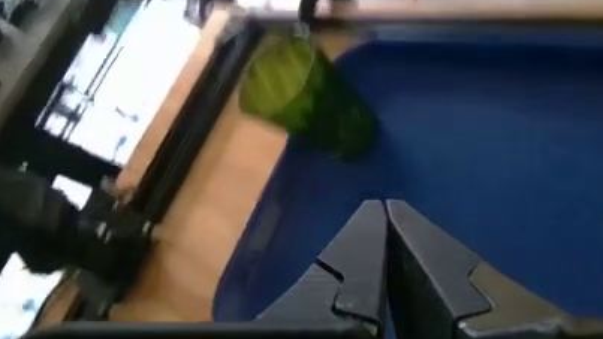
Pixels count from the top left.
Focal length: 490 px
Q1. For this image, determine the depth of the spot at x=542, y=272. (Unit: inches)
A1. The spot at x=542, y=272 is at a depth of 13in.

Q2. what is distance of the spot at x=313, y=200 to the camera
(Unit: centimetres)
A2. The spot at x=313, y=200 appears at a camera distance of 50cm.

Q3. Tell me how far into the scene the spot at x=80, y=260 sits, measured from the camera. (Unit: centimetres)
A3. The range from the camera to the spot at x=80, y=260 is 61cm.

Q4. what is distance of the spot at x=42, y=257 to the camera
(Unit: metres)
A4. In this image, the depth of the spot at x=42, y=257 is roughly 0.58m.

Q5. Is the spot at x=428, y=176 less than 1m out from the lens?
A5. yes

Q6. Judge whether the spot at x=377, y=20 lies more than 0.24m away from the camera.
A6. yes

